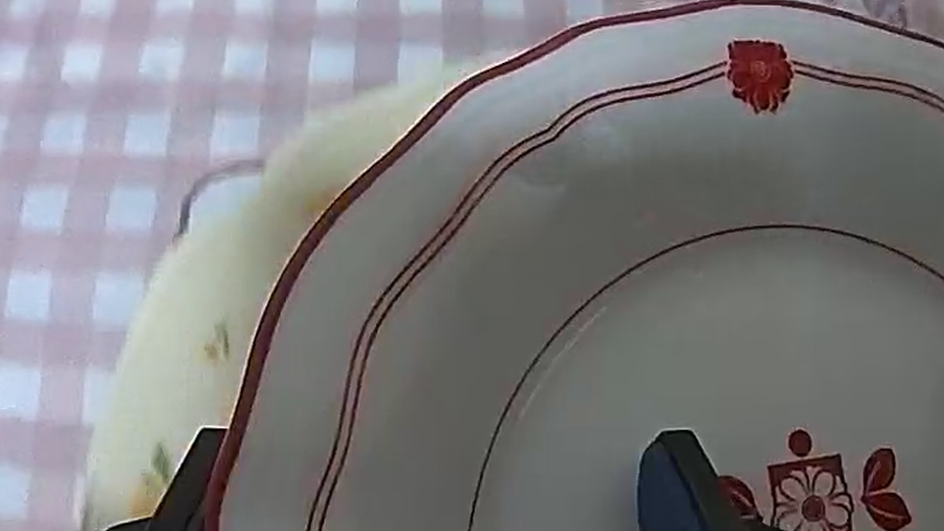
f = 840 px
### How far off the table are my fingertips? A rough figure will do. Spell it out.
Five centimetres.

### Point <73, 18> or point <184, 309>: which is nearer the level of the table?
Point <73, 18>.

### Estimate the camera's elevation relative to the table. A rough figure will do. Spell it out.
Nineteen centimetres.

